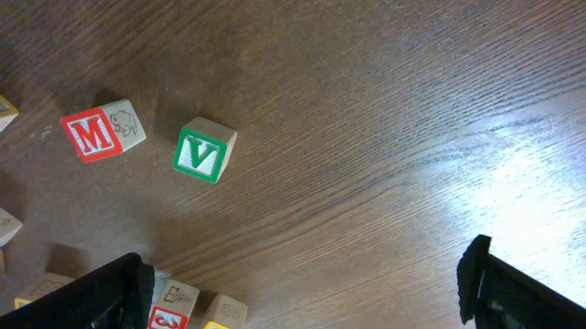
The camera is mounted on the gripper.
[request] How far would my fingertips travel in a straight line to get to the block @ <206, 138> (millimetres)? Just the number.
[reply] 111
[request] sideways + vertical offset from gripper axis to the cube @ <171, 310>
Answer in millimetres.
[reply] left: 98 / down: 139
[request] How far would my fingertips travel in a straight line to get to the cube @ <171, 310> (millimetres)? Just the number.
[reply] 196
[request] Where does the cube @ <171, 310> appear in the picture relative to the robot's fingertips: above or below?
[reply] below
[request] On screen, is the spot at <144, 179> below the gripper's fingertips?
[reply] no
